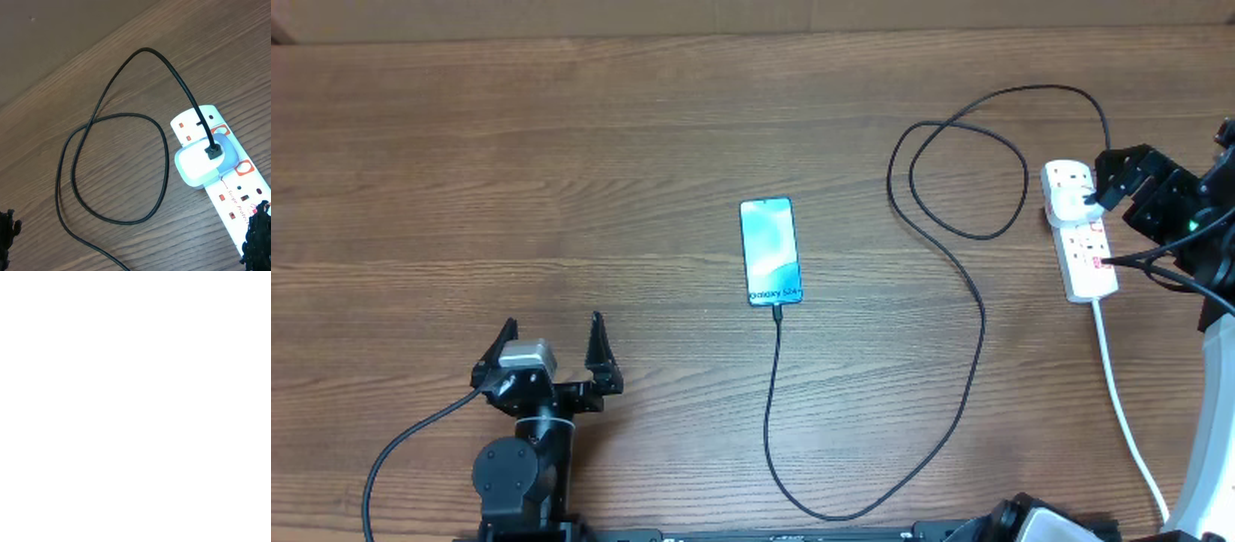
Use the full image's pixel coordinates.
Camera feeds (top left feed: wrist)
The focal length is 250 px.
### How far is the adapter located at 203,163 laterally from where the fingertips are?
A. right 0.08 meters B. left 0.08 meters
A

### How much farther forward along the gripper's pointing direction is the reddish switches located at 244,168 than the fingertips?
A. 0.25 meters B. 0.18 meters
B

### From the fingertips, how far forward (along the gripper axis) is the socket located at 231,179?
A. 0.11 meters B. 0.17 meters
B

### Still short of the adapter located at 203,163 after the jaws advance 0.4 meters straight ahead?
A. No B. Yes
A

### Horizontal alignment with the socket located at 231,179 requires moving which way, left or right?
A. left B. right
B

